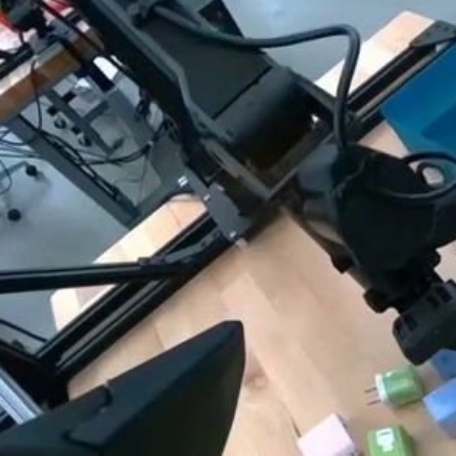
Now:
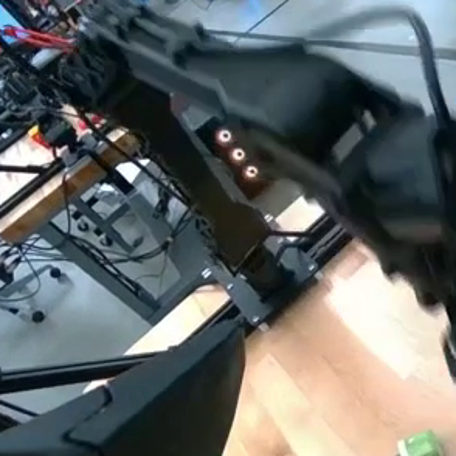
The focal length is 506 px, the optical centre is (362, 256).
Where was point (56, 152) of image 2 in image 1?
[23, 37]
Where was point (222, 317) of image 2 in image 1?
[197, 230]
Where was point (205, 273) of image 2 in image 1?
[181, 182]
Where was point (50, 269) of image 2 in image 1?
[25, 166]
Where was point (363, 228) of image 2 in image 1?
moved
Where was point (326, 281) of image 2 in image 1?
hidden
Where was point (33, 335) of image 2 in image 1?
[9, 234]
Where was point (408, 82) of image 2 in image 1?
out of view
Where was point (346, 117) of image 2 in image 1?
moved
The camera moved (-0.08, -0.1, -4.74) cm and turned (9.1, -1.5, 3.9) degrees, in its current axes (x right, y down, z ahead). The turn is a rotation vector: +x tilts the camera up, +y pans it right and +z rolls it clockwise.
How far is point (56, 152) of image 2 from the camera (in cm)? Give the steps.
In image 1: (23, 37)
Lens distortion: small
With the camera's turn undone = (23, 37) rotated by (-9.1, 1.5, -3.9) degrees = (47, 151)
Shift in x = 47 - 56 = -9 px, too small to triangulate
Depth by eye ≈ 178.1 cm
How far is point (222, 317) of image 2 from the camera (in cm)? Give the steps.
In image 1: (197, 230)
Lens distortion: small
With the camera's turn undone = (197, 230) rotated by (-9.1, 1.5, -3.9) degrees = (212, 321)
Shift in x = 212 - 222 = -10 px
Pixels from centre = 212 - 362 = -150 px
Depth = (focal length × move right - pixels from centre × move ahead) / shift = (506 × (-0.08) - (-150) × (-4.74)) / (-10) = (-40.48 - 711) / (-10) = -751.48 / (-10) = 75.1 cm
